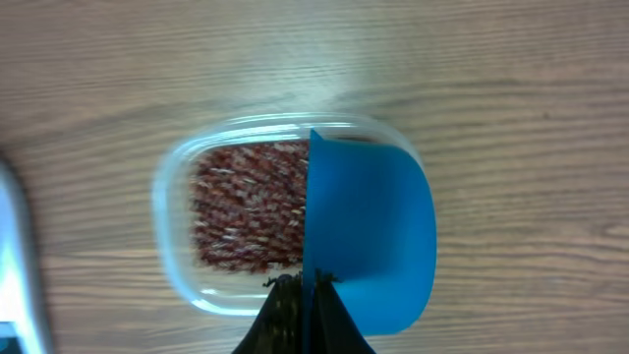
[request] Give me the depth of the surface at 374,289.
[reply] The depth of the surface at 374,289 is 4.0 in.
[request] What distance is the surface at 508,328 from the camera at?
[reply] The camera sees the surface at 508,328 at a depth of 10.6 in.
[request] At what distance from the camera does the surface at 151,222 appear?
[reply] Measured from the camera, the surface at 151,222 is 10.4 in away.
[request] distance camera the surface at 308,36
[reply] Measured from the camera, the surface at 308,36 is 9.4 in away.
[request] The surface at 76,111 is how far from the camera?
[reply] Looking through the camera, the surface at 76,111 is about 9.9 in away.
